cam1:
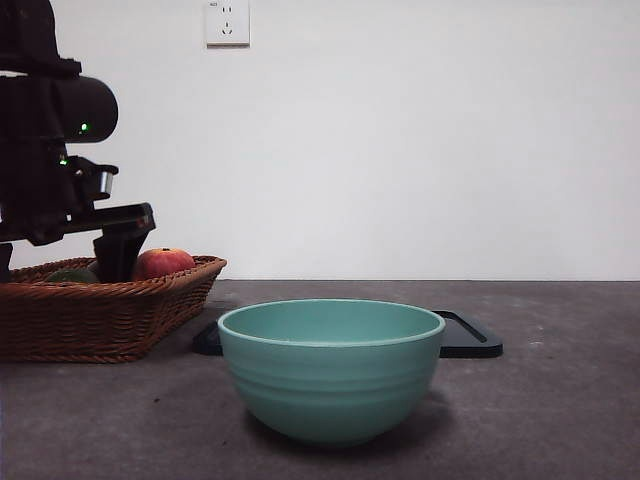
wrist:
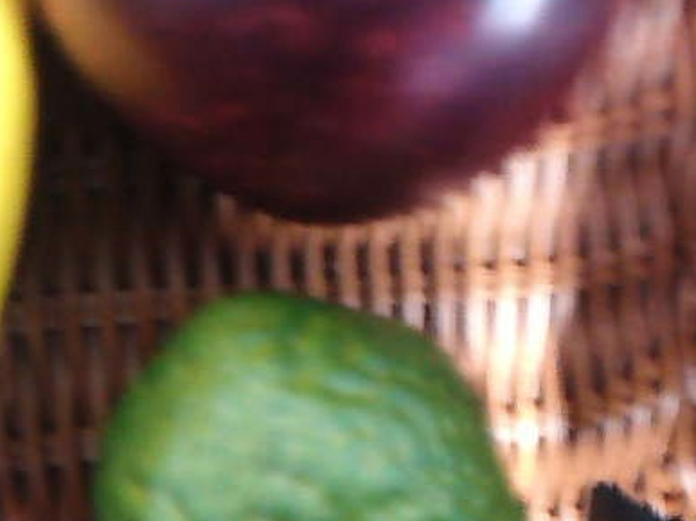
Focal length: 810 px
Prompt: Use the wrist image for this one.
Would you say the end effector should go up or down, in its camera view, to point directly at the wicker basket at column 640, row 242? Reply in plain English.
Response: Camera frame says up.

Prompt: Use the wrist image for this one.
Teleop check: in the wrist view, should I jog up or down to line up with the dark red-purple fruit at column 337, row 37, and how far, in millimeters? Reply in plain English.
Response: I'd say 69 mm up.

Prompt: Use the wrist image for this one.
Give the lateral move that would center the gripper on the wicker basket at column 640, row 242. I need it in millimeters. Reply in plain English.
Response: My estimate is 57 mm to the right.

